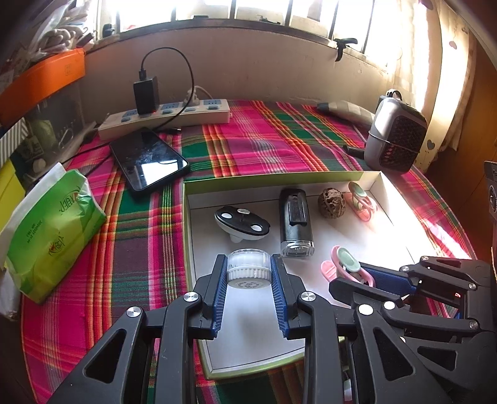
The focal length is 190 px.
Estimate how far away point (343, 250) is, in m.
0.123
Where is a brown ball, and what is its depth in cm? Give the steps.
Pixel: (330, 201)
Edges: (330, 187), (333, 218)
Size in pixels = √((333 - 330)² + (218 - 187)²) = 31 px
Actual size ≈ 3.1 cm
Distance = focal length × actual size / size in pixels = 190 × 3.1 / 31 = 19.0 cm
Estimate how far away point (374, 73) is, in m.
0.409
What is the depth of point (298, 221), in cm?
15.4
